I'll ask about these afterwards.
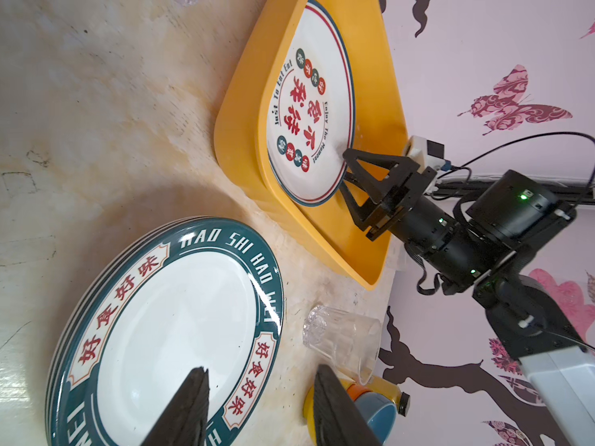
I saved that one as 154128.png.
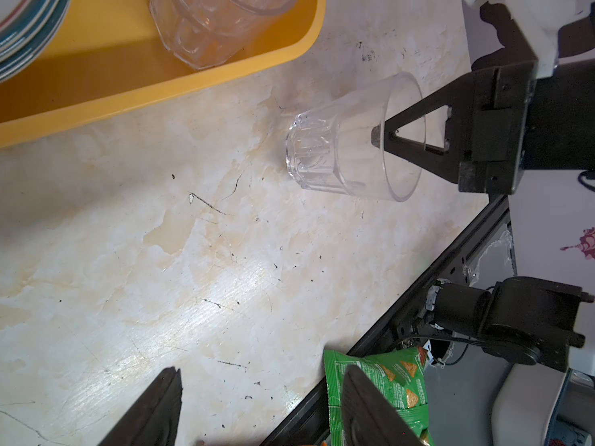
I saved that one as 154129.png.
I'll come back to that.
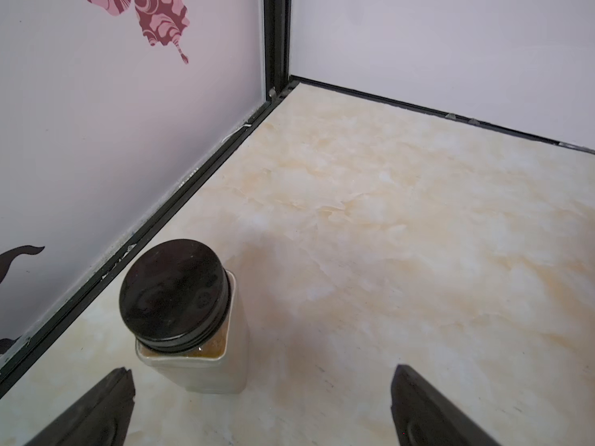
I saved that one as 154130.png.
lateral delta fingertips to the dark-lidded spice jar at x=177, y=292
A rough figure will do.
30mm to the left.
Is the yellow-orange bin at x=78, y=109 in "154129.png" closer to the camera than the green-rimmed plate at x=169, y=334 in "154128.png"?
Yep.
